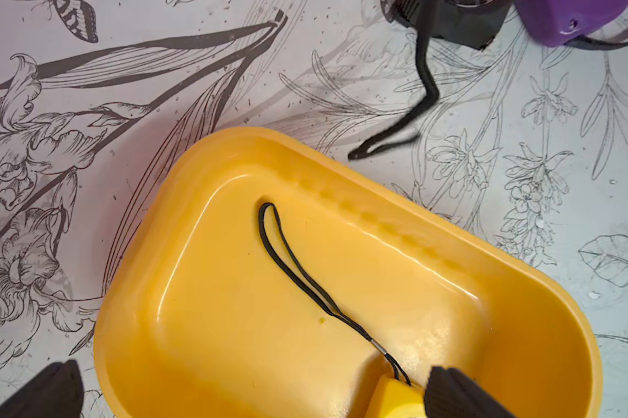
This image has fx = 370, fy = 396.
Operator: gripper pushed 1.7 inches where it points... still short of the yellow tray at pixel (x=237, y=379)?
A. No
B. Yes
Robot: B
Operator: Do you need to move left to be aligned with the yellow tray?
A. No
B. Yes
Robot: B
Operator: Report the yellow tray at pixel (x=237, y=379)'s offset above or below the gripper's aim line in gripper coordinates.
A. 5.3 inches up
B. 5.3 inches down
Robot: B
